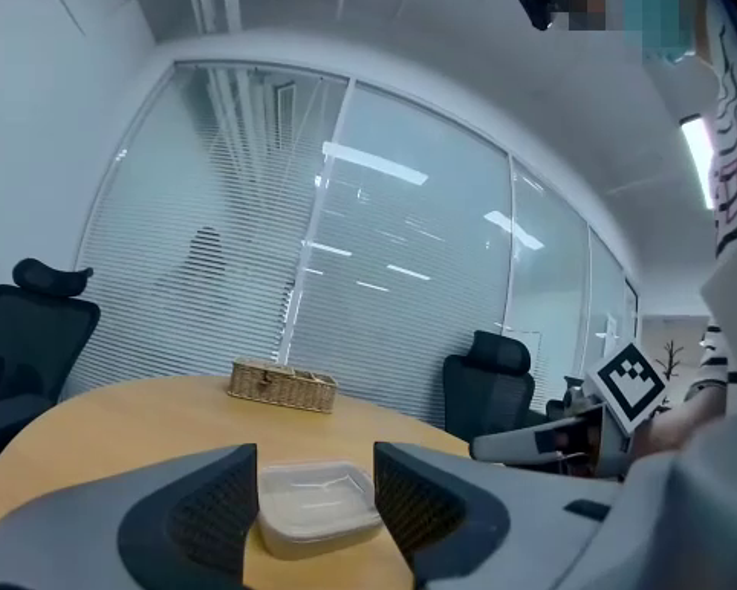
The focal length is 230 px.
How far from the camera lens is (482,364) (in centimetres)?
110.5

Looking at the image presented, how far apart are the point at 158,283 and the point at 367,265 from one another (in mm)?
938

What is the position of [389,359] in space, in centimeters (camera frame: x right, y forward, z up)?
(10.0, 104.3, -29.6)

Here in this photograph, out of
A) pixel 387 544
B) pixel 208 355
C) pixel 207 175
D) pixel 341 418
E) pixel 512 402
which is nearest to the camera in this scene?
pixel 387 544

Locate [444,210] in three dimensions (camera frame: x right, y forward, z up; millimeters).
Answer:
(412, 1249, 459)

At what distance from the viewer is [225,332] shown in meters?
0.82

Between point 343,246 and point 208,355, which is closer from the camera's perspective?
point 208,355

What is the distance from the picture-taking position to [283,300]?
91.6 centimetres

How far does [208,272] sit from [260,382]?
0.58 meters

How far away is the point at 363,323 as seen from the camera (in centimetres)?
102.2

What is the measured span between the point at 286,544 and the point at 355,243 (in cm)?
103.4

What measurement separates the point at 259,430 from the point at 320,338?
565 mm

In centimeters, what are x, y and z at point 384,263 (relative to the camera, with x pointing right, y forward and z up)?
(7.5, 109.1, 14.5)

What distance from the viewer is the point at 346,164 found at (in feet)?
3.59

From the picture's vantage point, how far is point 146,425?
247 mm

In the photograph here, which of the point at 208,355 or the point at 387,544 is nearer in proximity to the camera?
the point at 387,544

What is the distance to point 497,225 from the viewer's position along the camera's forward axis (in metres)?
1.38

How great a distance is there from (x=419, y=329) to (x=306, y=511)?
0.98m

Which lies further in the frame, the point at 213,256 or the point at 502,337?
the point at 502,337

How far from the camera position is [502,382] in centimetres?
110.1

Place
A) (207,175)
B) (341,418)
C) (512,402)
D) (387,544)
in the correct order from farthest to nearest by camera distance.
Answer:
1. (512,402)
2. (207,175)
3. (341,418)
4. (387,544)

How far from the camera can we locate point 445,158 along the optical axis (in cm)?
131.8

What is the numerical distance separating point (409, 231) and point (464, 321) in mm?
540
